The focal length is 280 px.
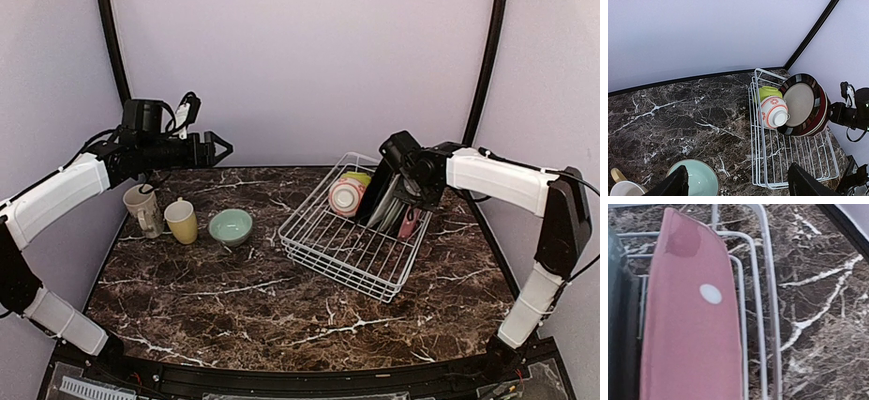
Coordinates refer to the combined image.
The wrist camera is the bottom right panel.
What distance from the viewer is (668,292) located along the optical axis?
75 mm

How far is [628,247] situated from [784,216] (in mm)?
186

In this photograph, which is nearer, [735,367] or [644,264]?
[735,367]

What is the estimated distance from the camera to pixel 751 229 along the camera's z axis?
1.047ft

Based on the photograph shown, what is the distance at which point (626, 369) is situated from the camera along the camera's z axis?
94 millimetres

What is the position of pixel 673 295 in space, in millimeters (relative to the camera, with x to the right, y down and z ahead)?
(-17, -2, 75)

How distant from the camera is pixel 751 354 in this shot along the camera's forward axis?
26.7 centimetres

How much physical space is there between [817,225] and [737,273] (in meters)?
0.123

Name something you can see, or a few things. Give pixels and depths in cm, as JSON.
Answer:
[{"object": "pink dotted plate", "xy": [684, 382], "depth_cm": 6.4}]

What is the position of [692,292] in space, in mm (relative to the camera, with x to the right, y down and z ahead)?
(-13, -3, 79)

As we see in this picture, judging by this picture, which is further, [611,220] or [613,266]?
[611,220]

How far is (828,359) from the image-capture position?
0.272m

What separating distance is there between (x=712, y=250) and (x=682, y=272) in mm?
17

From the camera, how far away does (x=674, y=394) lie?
0.203ft

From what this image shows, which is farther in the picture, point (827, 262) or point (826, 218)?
point (826, 218)

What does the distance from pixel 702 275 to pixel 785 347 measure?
0.203 m

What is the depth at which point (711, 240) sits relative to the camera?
0.097 metres

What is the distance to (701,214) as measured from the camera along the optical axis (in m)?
0.321
